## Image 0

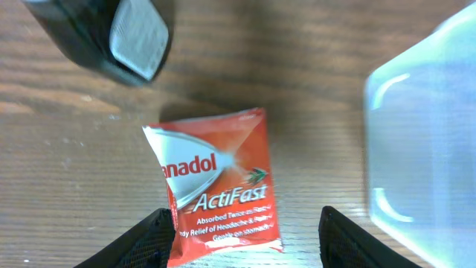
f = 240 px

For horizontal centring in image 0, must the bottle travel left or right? right
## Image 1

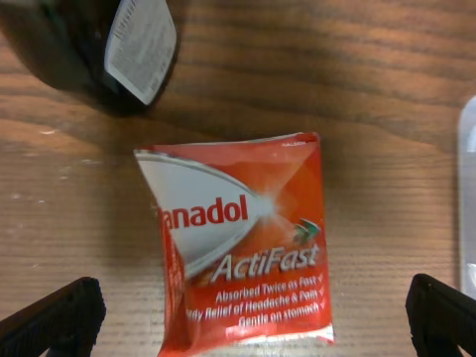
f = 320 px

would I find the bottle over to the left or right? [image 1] left
